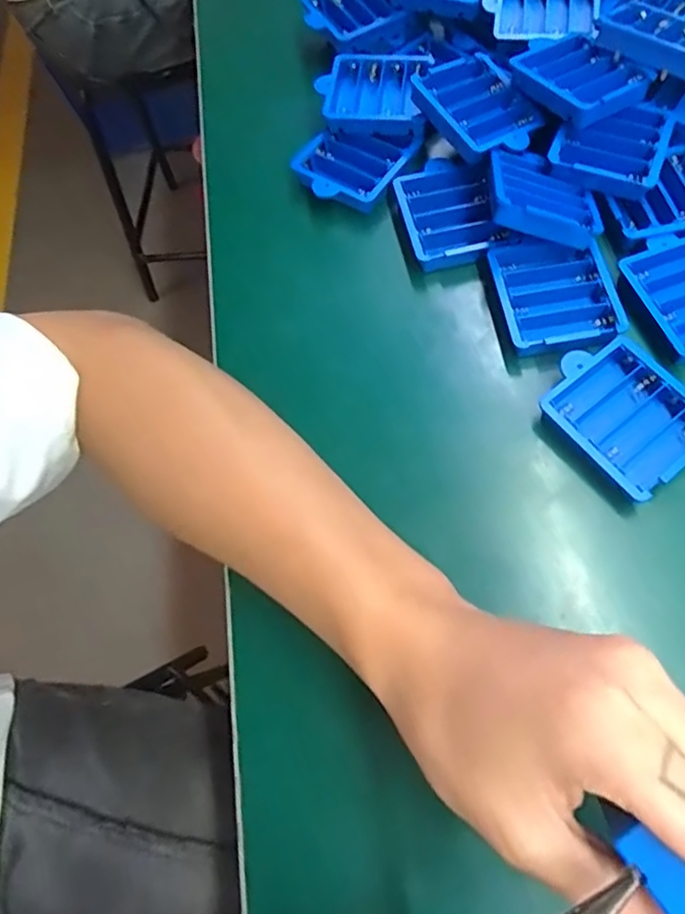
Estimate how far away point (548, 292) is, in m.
0.341
